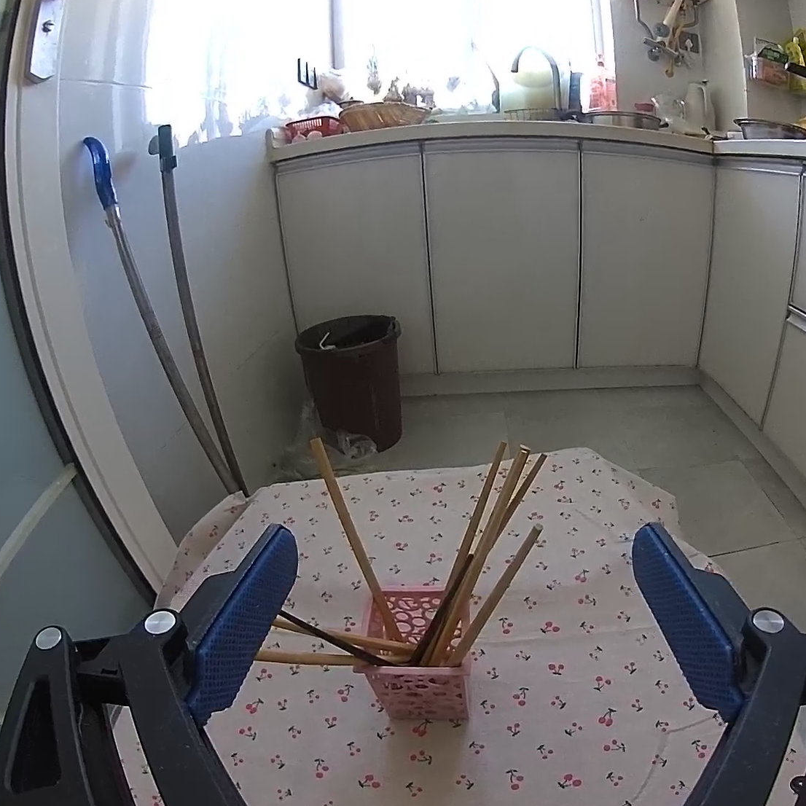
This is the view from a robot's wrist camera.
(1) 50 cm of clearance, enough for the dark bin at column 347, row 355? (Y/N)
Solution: Y
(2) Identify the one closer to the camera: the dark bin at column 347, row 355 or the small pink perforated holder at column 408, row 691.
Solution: small pink perforated holder
